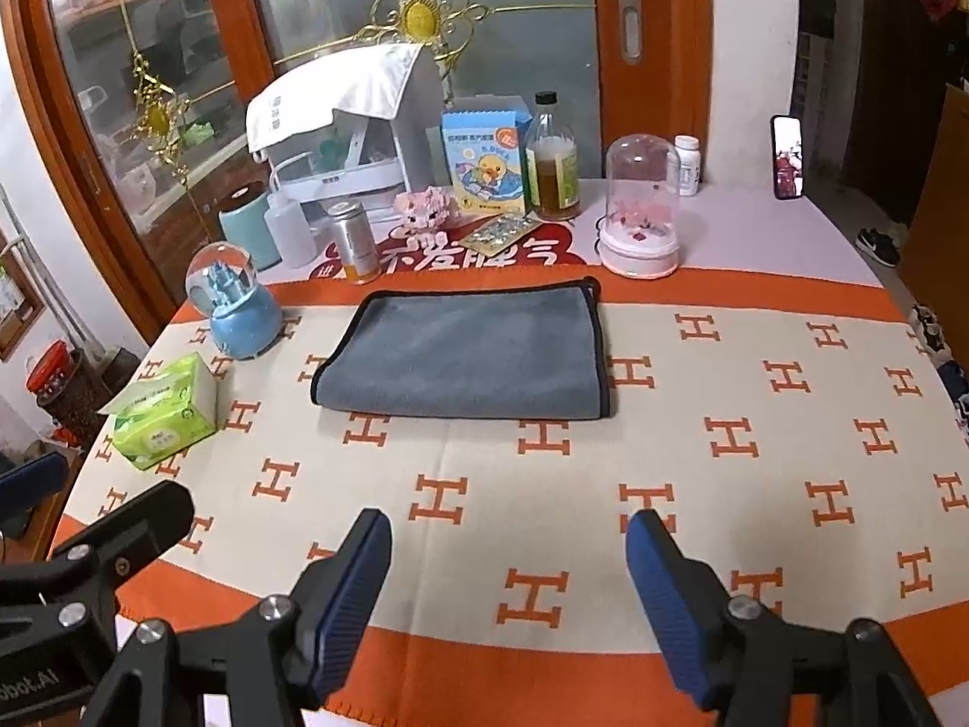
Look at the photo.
Would a coin placed midway between the green tissue pack and the phone be on the right of the phone in the photo? Return JSON.

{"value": "no"}

If you swept your eyes down from the top edge of the picture, which of the phone or the green tissue pack would you come to first? Return JSON.

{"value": "the phone"}

If the camera were focused on the green tissue pack, would switching to the phone mean focusing farther away? Return JSON.

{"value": "yes"}

Suppose someone rolled the green tissue pack directly at the phone. Would it head toward the right or left of the photo? Return JSON.

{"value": "right"}

